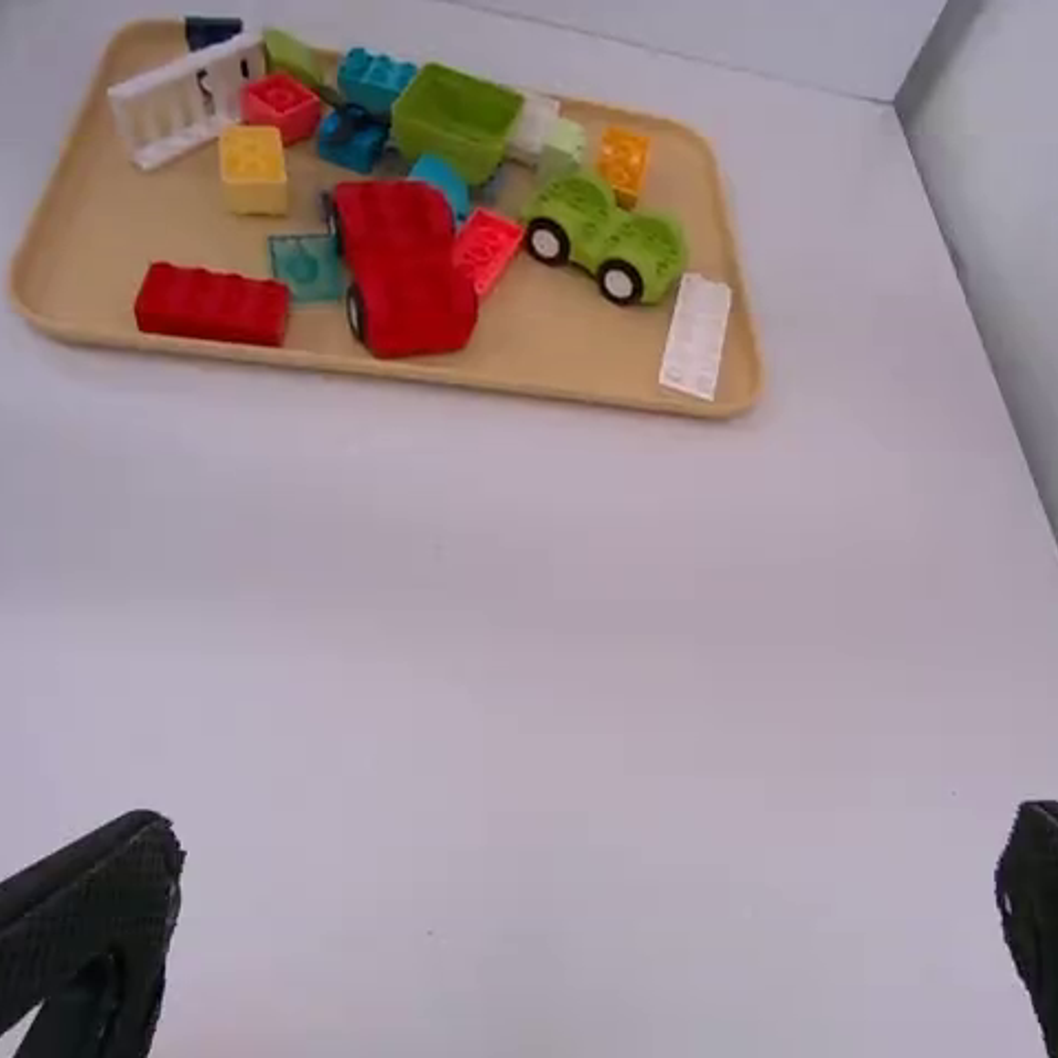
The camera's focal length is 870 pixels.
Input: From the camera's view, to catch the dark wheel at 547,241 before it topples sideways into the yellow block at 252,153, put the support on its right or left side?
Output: Left
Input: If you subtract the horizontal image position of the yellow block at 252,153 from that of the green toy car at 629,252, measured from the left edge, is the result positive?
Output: Yes
